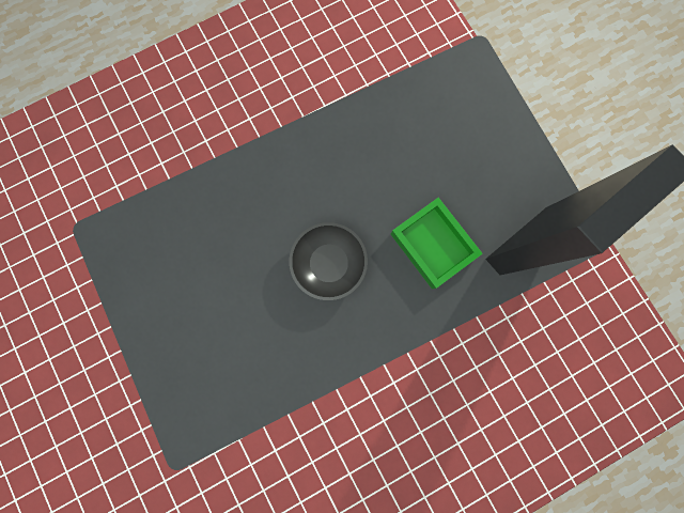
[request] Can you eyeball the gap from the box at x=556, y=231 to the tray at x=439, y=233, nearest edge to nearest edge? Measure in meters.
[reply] 0.011 m.
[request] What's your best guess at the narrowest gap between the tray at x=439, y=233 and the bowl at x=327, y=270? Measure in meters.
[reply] 0.038 m.
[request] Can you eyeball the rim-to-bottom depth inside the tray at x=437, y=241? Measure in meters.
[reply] 0.015 m.
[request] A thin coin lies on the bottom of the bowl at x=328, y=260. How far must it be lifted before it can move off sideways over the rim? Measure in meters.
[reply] 0.021 m.
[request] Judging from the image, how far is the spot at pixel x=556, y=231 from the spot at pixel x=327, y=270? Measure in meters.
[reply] 0.242 m.
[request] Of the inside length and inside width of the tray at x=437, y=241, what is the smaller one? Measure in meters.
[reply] 0.053 m.
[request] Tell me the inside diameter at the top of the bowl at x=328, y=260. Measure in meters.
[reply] 0.083 m.
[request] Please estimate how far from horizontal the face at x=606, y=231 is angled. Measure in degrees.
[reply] 0 deg.
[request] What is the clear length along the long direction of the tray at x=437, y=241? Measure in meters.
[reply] 0.069 m.
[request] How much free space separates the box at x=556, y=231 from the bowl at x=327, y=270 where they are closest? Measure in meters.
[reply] 0.144 m.
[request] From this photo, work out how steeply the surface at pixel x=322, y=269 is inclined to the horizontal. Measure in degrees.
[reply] 0 deg.
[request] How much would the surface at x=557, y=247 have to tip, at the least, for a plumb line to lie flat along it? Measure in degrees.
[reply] 0 deg.
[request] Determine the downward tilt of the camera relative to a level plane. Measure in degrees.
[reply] 82 deg.
